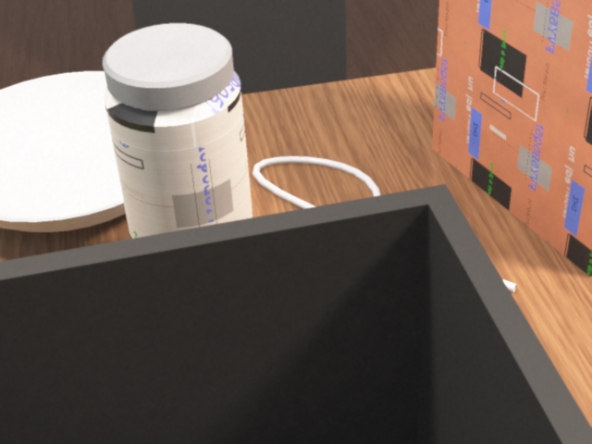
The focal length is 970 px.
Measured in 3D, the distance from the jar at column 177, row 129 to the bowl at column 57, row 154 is 24 centimetres.
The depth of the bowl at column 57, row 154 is 65 centimetres.
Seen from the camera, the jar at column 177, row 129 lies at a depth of 43 centimetres.
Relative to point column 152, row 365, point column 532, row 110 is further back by 20 centimetres.
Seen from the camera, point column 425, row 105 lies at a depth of 69 centimetres.
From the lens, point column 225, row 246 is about 31 centimetres away.
